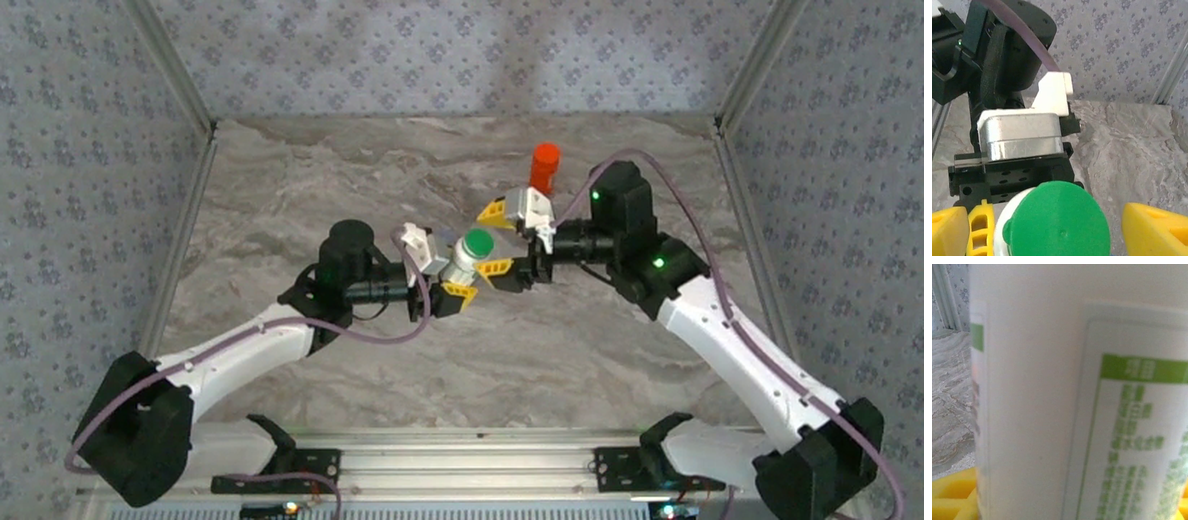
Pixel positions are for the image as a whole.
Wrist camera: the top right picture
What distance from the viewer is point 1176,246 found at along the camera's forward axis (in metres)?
0.063

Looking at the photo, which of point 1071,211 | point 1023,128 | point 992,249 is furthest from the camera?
point 992,249

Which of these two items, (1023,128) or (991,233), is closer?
(1023,128)

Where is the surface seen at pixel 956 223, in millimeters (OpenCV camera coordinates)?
(-36, 33, 80)

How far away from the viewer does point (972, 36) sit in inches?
7.74

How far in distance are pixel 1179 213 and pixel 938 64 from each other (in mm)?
513

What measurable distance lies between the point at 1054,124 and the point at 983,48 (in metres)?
0.110

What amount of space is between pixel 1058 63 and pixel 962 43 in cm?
55.5

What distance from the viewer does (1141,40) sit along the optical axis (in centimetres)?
73.8

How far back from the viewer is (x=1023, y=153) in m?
0.124

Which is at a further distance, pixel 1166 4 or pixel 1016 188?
pixel 1166 4

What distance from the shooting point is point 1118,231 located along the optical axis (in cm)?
44.3

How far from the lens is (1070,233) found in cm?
9.3

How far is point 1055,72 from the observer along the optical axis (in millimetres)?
151

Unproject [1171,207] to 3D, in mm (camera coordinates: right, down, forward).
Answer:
(230, 164, 510)

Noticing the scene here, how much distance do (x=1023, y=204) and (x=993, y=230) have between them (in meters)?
0.075

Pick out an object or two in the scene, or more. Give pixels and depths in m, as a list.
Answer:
- green cap (1057, 230): 0.092 m

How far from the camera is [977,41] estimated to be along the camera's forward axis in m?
0.196
